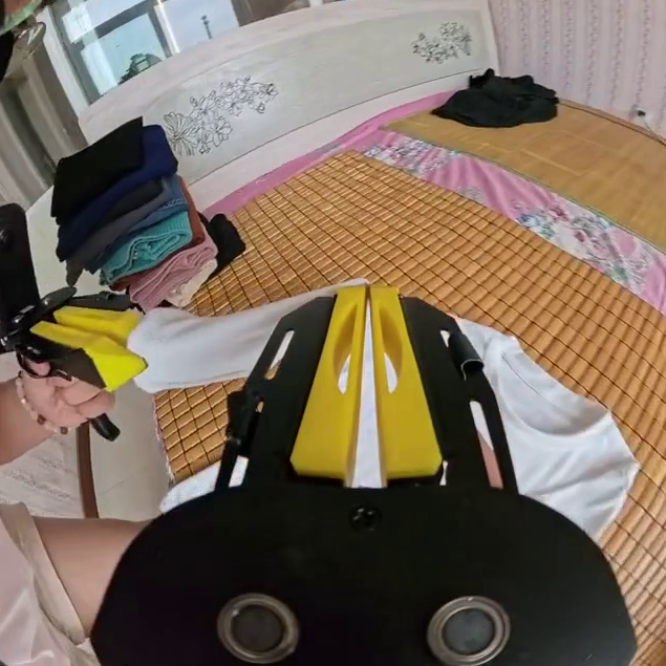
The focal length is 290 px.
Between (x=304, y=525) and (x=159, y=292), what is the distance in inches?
30.48

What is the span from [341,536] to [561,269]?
74.2 centimetres

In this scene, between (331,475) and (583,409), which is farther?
(583,409)

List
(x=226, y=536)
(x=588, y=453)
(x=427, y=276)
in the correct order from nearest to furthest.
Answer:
(x=226, y=536)
(x=588, y=453)
(x=427, y=276)

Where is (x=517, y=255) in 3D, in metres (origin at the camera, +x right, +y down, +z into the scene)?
(0.442, -0.176, 0.599)

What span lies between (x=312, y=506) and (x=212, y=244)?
0.74m

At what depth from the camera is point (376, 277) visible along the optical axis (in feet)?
2.19

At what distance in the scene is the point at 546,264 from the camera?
560 mm

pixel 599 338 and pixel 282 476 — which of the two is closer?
pixel 282 476

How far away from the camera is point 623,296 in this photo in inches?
17.67

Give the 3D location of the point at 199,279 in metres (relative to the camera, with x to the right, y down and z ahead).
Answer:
(-0.348, -0.129, 0.719)

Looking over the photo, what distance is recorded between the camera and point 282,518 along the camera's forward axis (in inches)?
2.00

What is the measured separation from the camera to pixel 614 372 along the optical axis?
1.302 ft

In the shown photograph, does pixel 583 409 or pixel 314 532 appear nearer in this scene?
pixel 314 532

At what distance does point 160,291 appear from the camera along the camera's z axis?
67.8 centimetres

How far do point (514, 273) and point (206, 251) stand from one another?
0.74 meters

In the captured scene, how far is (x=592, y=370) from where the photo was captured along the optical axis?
0.42 metres

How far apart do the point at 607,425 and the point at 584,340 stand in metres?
0.18

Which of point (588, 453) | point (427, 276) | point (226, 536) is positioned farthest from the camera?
point (427, 276)

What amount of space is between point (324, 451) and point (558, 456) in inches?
20.43

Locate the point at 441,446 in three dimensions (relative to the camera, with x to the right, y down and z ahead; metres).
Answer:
(0.025, 0.027, 0.064)

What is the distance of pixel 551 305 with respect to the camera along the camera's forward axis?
1.677 ft

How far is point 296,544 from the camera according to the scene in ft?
0.15
